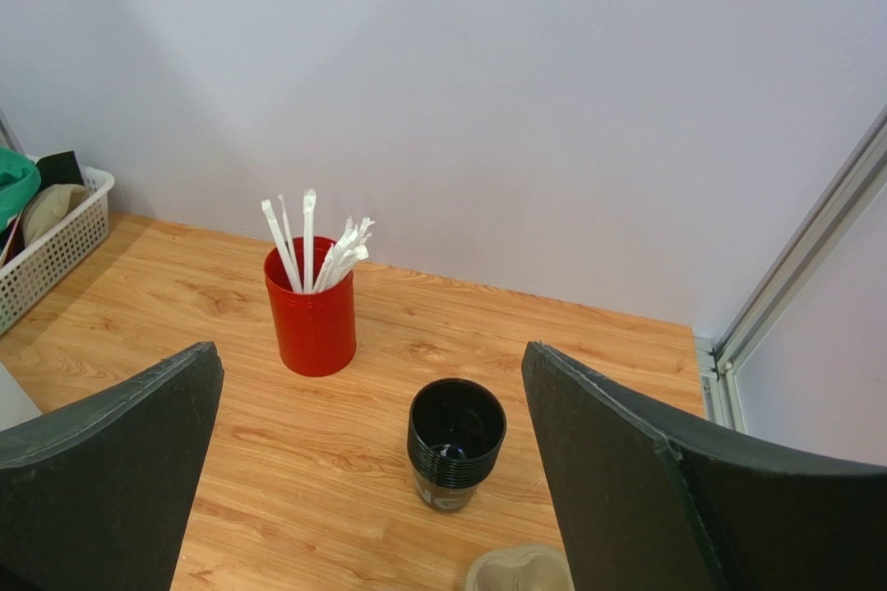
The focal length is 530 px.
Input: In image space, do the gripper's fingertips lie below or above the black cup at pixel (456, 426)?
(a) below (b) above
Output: b
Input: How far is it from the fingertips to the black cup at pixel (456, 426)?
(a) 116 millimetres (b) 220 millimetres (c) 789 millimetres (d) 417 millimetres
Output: d
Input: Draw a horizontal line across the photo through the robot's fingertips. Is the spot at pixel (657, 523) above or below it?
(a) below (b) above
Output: a
